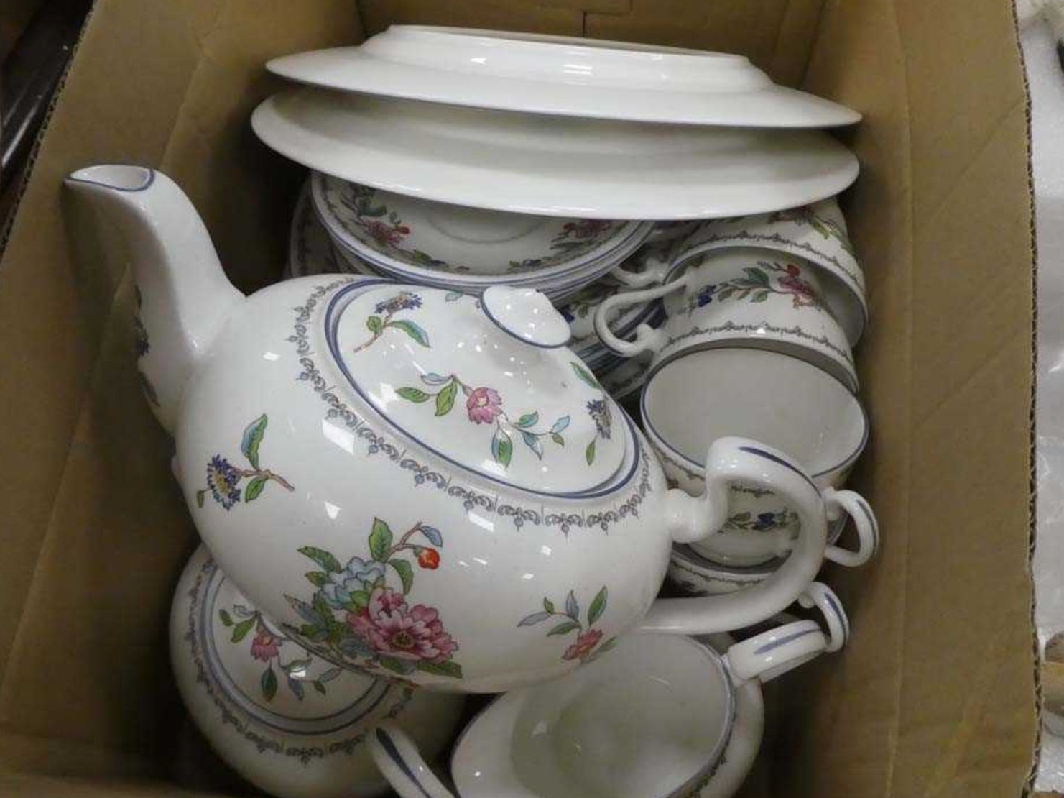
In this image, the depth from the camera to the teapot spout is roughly 14.2 inches.
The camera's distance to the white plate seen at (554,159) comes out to 17.4 inches.
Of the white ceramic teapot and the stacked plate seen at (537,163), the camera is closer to the white ceramic teapot.
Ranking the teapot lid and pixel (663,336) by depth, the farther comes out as pixel (663,336).
